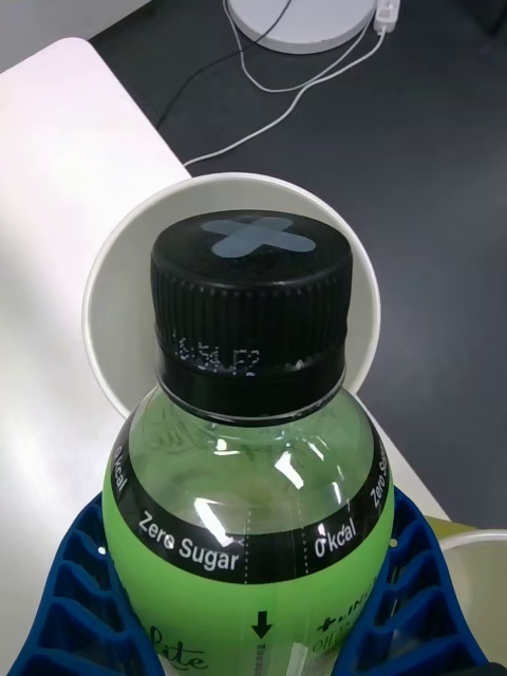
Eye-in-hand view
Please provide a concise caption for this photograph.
A black-capped drink bottle is held by a blue gripper above a white container.

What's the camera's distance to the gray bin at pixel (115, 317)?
approximately 33cm

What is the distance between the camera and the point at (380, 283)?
approximately 127cm

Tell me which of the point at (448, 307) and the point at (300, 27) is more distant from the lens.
the point at (300, 27)

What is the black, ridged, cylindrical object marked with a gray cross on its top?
It is the cap of a bottle.

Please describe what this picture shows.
A blue gripper holds a bottle of green drink with a black cap above a white round container at the edge of a white table, with a dark floor and cables in the background.

